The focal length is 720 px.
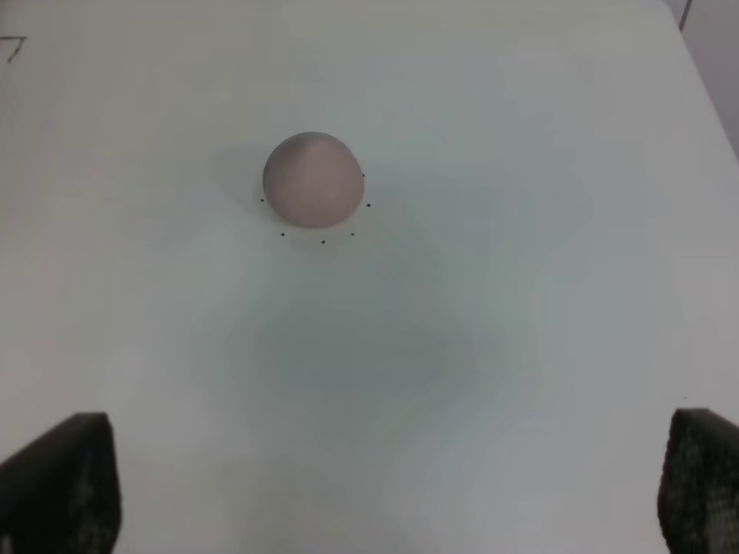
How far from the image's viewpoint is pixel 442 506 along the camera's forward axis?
37.4 cm

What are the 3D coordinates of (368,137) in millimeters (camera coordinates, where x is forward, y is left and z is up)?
(563, 1, 109)

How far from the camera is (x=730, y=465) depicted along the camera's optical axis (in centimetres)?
10.2

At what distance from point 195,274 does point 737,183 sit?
0.388 meters

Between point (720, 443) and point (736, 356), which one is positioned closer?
point (720, 443)

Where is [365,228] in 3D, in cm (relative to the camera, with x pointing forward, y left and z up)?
(50.1, 0.3, 3.4)

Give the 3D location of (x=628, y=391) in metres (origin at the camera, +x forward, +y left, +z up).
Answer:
(0.416, -0.148, -0.065)

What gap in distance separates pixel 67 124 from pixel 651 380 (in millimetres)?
469

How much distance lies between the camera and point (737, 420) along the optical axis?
0.404 m

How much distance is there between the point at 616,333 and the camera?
44.2cm

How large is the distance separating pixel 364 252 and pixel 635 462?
0.688 feet

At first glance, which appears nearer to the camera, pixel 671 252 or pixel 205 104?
pixel 671 252

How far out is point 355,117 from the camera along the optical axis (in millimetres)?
580

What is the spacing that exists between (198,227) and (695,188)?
0.354 metres

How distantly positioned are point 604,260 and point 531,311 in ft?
0.221

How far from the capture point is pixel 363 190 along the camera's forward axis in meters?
0.506

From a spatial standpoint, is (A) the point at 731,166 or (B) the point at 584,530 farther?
(A) the point at 731,166

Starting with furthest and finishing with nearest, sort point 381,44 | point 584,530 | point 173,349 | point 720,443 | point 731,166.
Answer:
1. point 381,44
2. point 731,166
3. point 173,349
4. point 584,530
5. point 720,443

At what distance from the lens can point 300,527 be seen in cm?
36.8

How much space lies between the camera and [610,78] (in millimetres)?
607

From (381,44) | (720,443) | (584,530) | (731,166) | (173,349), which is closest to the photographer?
(720,443)

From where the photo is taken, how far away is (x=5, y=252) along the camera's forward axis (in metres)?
0.490

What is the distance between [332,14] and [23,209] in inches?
13.03
